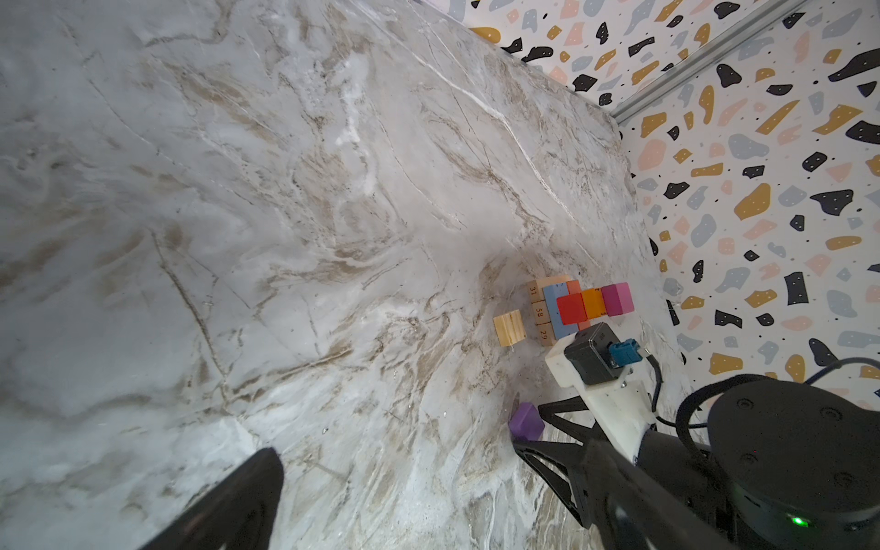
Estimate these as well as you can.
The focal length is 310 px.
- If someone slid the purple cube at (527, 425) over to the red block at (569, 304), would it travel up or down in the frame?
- up
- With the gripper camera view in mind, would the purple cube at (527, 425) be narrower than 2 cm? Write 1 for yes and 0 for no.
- 0
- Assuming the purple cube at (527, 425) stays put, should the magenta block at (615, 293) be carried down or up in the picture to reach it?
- down
